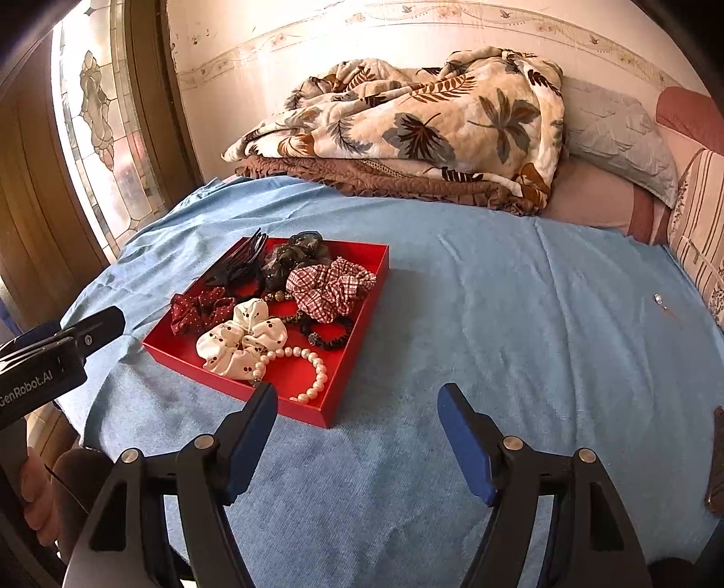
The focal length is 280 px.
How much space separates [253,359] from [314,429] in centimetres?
8.7

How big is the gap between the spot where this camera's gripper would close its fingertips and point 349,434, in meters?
0.102

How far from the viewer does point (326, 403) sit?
203 mm

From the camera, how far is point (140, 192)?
795 mm

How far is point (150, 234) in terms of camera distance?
1.844ft

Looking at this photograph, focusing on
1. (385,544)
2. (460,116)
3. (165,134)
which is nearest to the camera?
(385,544)

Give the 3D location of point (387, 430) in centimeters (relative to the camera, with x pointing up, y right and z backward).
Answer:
(-9.5, 2.4, -21.0)

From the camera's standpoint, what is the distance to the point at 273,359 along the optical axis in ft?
0.845

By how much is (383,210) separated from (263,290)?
0.297m

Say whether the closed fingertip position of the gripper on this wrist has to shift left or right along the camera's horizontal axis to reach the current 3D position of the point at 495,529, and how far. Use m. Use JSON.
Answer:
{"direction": "right", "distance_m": 0.030}

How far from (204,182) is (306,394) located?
4.235ft

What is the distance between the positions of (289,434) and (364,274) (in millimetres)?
179

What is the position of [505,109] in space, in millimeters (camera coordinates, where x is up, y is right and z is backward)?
(392, 285, -369)

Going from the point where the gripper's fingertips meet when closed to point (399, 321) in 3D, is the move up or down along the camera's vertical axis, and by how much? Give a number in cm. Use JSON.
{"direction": "up", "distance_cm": 2.7}

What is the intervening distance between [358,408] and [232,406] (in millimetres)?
118

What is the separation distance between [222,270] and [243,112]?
94.8 cm

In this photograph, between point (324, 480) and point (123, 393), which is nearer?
point (324, 480)

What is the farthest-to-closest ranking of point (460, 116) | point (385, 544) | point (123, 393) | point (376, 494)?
point (460, 116) > point (123, 393) > point (376, 494) > point (385, 544)

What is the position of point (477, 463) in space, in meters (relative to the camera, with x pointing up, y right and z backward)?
(-0.046, 0.036, -0.070)

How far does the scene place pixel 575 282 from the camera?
318mm

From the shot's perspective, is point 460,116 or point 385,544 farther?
point 460,116

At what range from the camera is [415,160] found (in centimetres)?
49.7

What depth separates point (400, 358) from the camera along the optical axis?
266 millimetres

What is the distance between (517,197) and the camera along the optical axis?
0.475 m

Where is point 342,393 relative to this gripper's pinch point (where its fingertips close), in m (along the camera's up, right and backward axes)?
(-0.035, -0.014, -0.110)

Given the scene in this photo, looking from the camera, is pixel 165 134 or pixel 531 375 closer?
pixel 531 375

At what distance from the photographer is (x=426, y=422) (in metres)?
0.213
